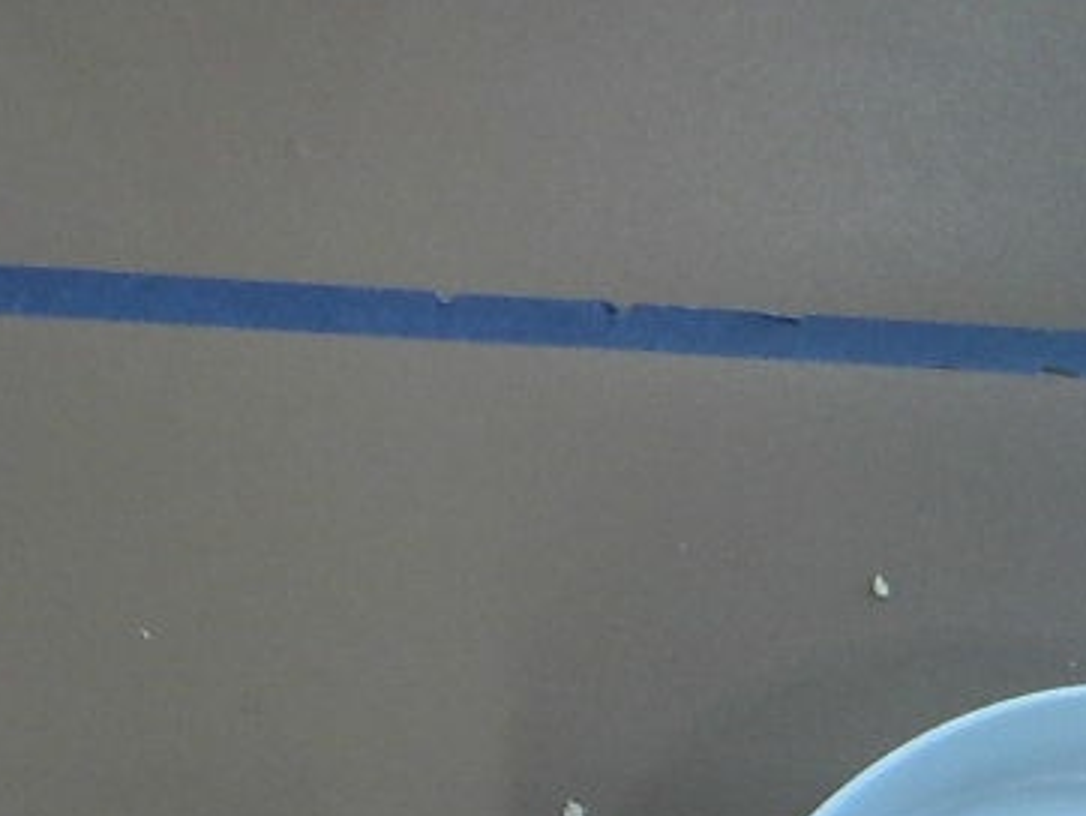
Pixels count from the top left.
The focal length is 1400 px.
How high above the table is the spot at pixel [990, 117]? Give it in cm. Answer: 0.0 cm
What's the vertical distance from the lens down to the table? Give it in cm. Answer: 23.1 cm
